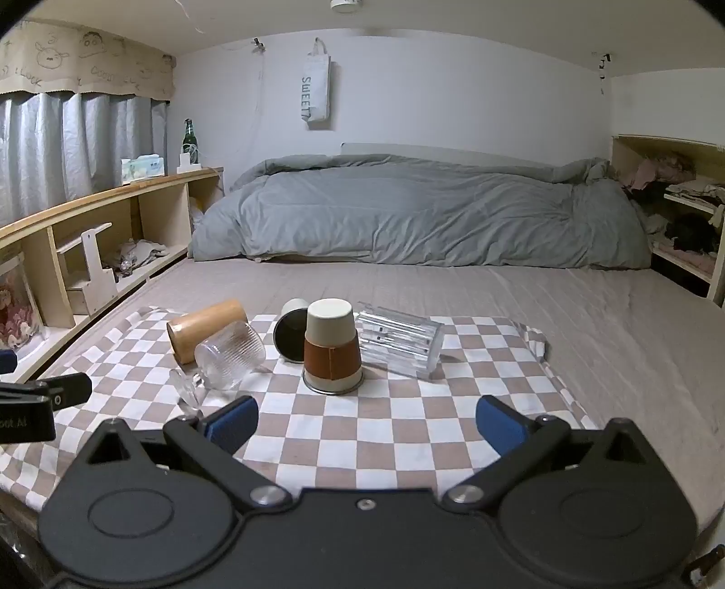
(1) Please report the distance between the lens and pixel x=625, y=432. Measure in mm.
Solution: Pixel x=625, y=432 sits 69 millimeters from the camera.
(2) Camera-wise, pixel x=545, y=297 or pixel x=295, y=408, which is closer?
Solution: Between pixel x=545, y=297 and pixel x=295, y=408, the lens is nearest to pixel x=295, y=408.
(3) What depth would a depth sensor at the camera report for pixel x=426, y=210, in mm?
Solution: Pixel x=426, y=210 has a depth from the camera of 1157 millimeters.
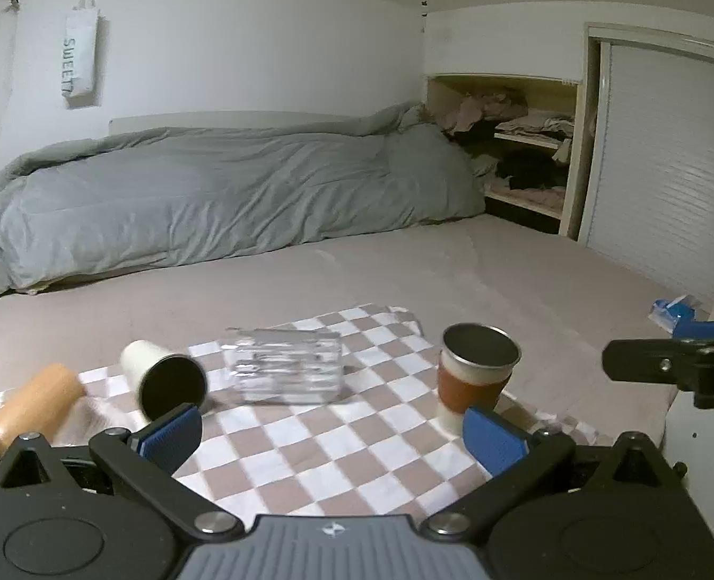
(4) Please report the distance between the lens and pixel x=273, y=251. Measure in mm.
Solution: Pixel x=273, y=251 sits 1126 millimeters from the camera.
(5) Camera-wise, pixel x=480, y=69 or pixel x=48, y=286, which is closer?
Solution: Between pixel x=480, y=69 and pixel x=48, y=286, the lens is nearest to pixel x=48, y=286.
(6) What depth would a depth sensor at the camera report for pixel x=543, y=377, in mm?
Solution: Pixel x=543, y=377 has a depth from the camera of 626 millimeters.
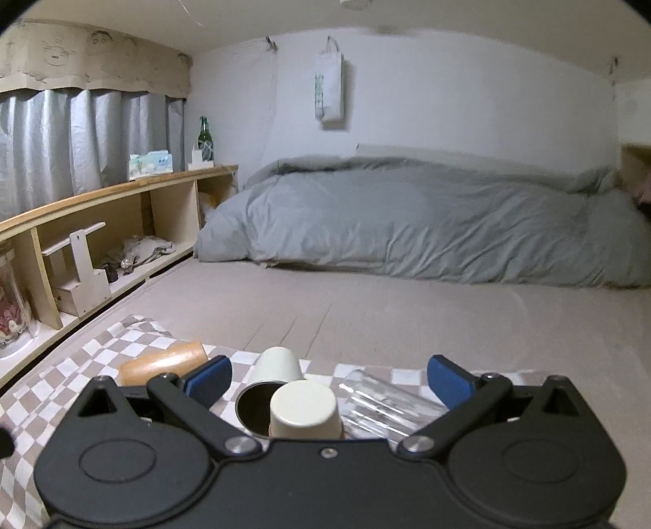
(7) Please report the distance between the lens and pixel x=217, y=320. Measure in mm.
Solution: Pixel x=217, y=320 sits 679 millimeters from the camera.
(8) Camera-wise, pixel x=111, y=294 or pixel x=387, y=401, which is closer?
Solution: Between pixel x=111, y=294 and pixel x=387, y=401, the lens is nearest to pixel x=387, y=401.
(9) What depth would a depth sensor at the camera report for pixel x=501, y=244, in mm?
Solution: Pixel x=501, y=244 has a depth from the camera of 900 millimeters.
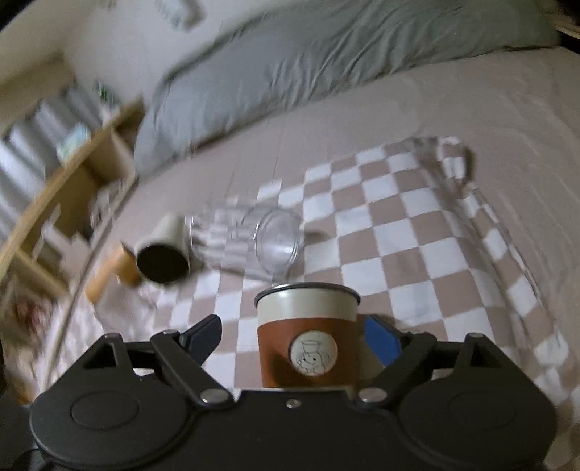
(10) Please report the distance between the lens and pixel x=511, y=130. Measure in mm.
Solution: Pixel x=511, y=130 sits 361 millimeters from the camera.
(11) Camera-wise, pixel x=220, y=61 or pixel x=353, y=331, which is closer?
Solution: Between pixel x=220, y=61 and pixel x=353, y=331, the lens is nearest to pixel x=353, y=331.
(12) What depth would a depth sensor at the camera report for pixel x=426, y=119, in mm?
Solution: Pixel x=426, y=119 has a depth from the camera of 485 millimeters.
